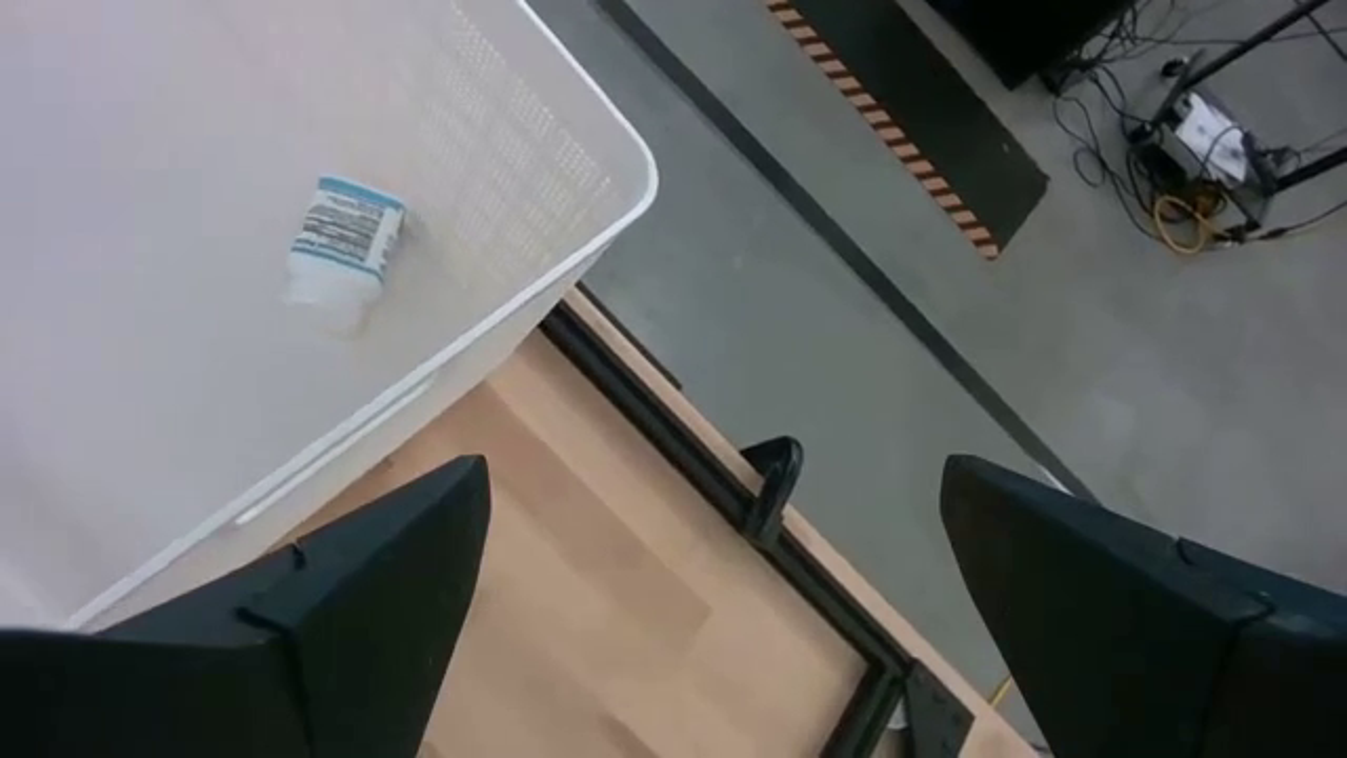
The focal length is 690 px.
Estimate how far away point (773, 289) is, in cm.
162.5
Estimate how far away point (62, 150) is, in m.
0.36
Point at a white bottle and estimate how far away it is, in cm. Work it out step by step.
Position in the image: (352, 220)
Opposite edges: (318, 324), (364, 186)
Apparent size = √((364 − 318)² + (324 − 186)²) = 145 px
Physical size ≈ 8.1 cm
Distance from the camera = focal length × physical size / apparent size = 690 × 8.1 / 145 = 38.5 cm
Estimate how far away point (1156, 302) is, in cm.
219.0
